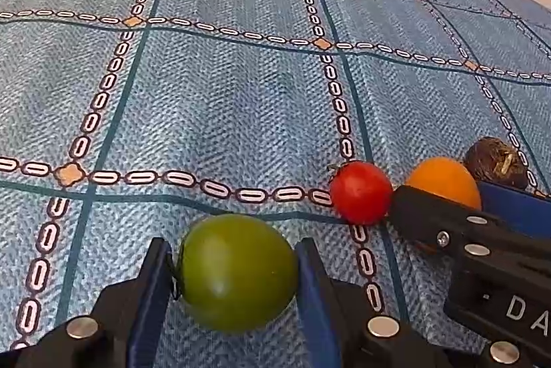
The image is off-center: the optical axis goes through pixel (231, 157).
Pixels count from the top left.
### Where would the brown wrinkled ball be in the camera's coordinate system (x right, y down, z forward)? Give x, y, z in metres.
(0.133, 0.006, 0.178)

